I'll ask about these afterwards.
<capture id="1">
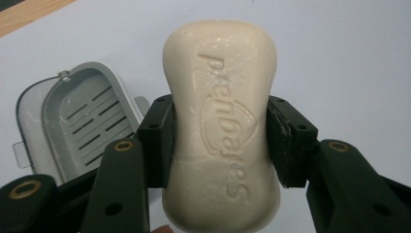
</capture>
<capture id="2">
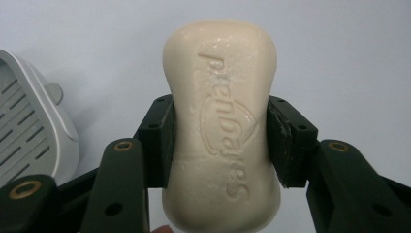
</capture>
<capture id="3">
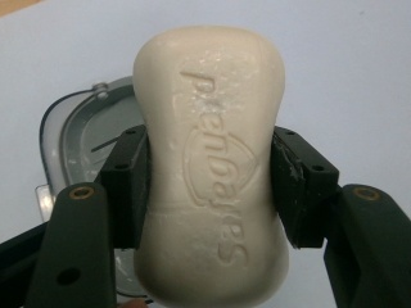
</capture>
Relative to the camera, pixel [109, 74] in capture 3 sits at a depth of 21.0 cm.
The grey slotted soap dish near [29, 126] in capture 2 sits 16.3 cm from the camera.
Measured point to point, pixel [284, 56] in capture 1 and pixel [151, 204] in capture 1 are 21.4 cm apart.
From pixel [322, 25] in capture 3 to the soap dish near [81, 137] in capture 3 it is 21.6 cm.
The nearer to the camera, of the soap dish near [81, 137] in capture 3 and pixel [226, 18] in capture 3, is the soap dish near [81, 137] in capture 3.
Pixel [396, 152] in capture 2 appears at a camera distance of 20.3 cm.
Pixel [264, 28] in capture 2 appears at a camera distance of 23.4 cm.
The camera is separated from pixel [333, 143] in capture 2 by 7.3 cm.
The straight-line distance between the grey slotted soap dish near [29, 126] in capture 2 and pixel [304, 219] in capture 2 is 24.0 cm.
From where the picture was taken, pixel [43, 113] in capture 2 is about 14.8 cm away.
